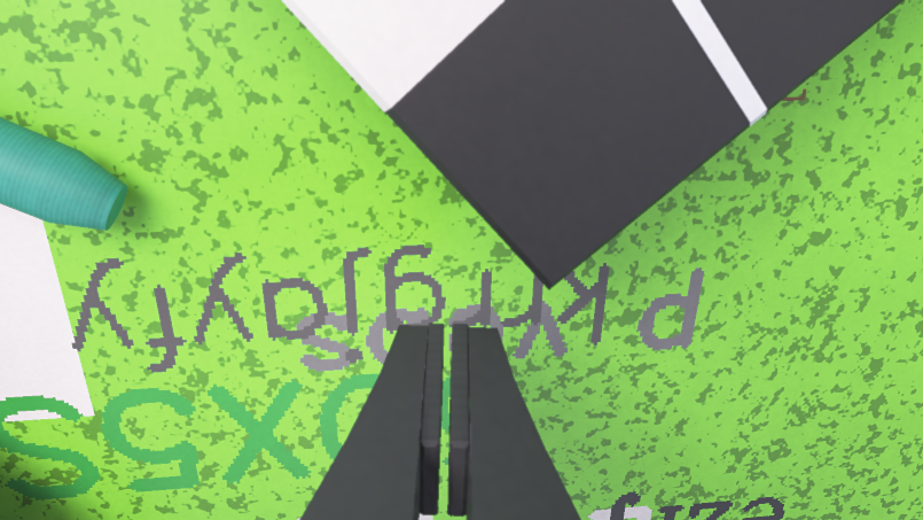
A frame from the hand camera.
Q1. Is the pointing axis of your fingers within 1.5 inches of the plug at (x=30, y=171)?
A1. no

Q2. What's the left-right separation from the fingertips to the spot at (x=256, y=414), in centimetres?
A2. left 3.5 centimetres

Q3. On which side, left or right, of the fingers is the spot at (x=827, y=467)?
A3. right

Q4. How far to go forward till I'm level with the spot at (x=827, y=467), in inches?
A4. roughly 1.2 inches

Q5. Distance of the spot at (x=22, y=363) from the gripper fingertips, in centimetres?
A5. roughly 7.2 centimetres

